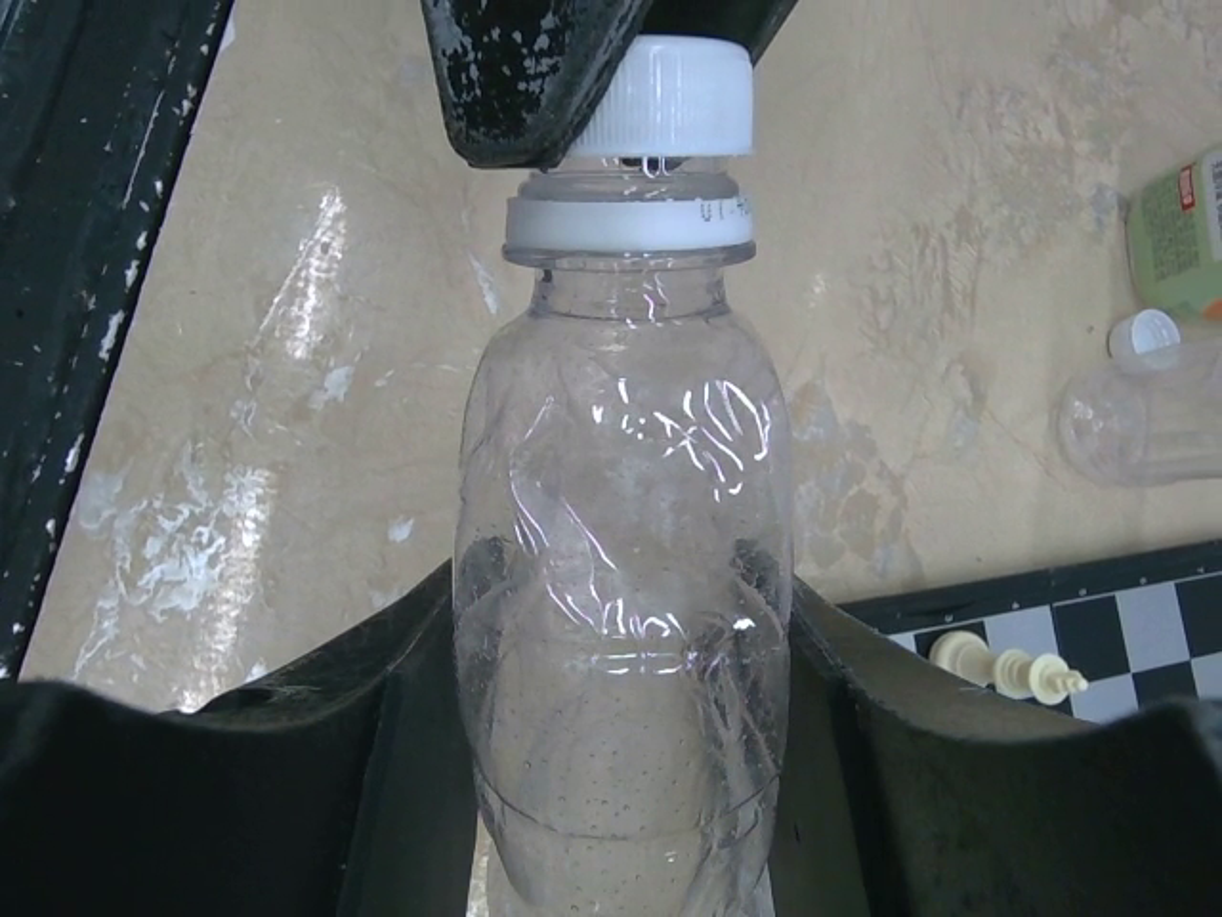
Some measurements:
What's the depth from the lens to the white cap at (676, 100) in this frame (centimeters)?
8.0 centimeters.

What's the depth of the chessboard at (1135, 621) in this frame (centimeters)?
33.5 centimeters.

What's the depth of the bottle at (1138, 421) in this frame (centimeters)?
37.5 centimeters.

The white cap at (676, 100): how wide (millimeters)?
12 millimeters.

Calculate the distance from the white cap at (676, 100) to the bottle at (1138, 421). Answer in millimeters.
389 millimeters.

